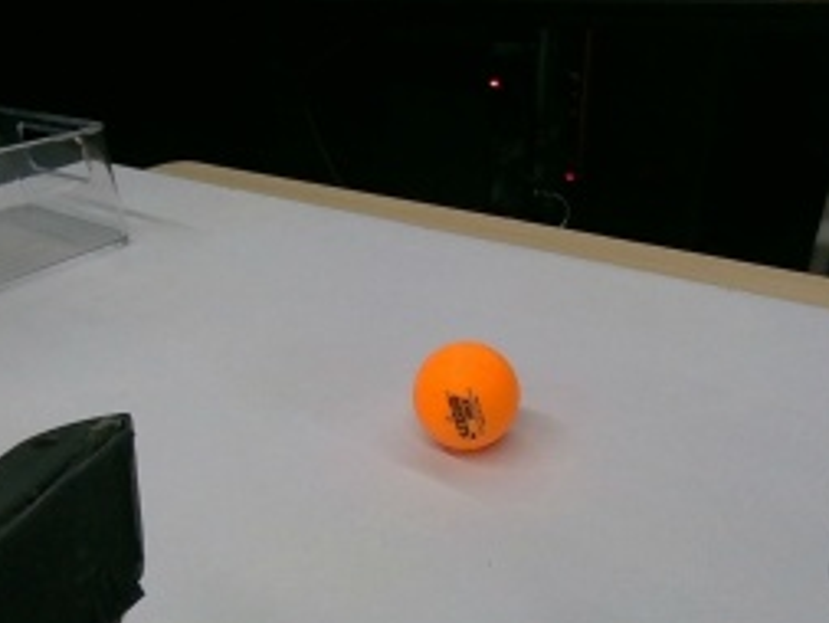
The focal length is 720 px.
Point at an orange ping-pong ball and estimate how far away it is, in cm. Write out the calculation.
Position in the image: (466, 391)
Edges: (414, 396), (519, 396)
Size in the image = 519 - 414 = 105 px
Physical size ≈ 3.8 cm
Distance from the camera = focal length * physical size / size in the image = 720 * 3.8 / 105 = 26.1 cm
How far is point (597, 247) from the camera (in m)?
0.482
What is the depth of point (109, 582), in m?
0.081
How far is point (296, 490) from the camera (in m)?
0.261
